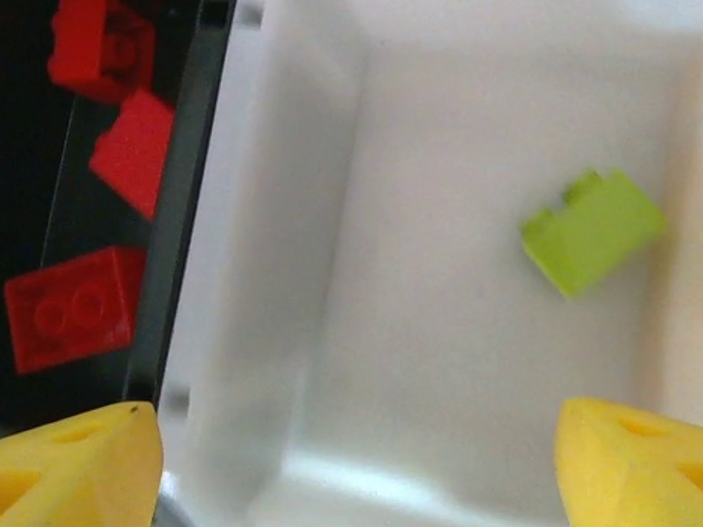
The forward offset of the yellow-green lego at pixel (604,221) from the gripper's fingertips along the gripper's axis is 67 mm.
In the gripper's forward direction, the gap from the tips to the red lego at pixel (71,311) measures 100 mm.
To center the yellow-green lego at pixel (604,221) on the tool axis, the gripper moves 65 mm right and 3 mm up.
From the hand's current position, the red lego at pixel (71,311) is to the left.
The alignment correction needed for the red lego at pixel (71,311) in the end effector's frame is 98 mm left and 50 mm down.
